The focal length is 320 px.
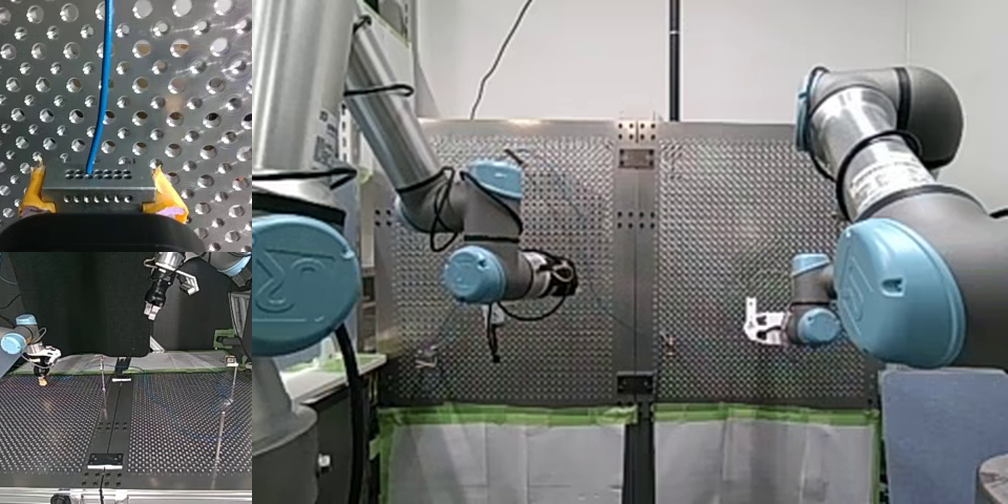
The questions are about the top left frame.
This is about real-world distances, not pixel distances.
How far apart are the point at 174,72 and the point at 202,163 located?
0.059m

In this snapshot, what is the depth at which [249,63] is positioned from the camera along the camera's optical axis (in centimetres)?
17.3

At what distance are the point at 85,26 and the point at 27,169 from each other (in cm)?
10.7

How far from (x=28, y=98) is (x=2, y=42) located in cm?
3.6

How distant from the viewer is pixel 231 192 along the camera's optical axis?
203mm

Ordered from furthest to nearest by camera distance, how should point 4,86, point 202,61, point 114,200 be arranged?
point 4,86 → point 202,61 → point 114,200

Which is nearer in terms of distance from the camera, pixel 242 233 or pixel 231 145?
pixel 231 145

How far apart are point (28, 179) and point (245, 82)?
0.153 m

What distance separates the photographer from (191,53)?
0.574ft

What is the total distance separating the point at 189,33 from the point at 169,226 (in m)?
0.118

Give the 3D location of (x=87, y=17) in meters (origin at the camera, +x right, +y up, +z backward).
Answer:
(-0.021, 0.060, -0.174)

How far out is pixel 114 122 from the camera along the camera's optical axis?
0.641 ft

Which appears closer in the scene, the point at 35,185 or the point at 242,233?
the point at 35,185

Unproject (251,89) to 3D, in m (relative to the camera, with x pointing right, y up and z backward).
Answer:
(0.067, 0.019, -0.178)

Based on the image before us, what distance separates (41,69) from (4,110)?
0.040 metres

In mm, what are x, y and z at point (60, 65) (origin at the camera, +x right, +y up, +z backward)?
(-39, 36, -186)

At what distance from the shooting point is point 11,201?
230 millimetres

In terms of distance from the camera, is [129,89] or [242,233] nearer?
[129,89]

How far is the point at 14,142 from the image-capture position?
211 mm

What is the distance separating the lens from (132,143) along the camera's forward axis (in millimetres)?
199

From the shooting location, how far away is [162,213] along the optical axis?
0.375 feet

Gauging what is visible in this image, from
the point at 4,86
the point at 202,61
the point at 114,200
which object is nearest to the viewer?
the point at 114,200

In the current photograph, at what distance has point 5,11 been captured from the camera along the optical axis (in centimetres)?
17.8
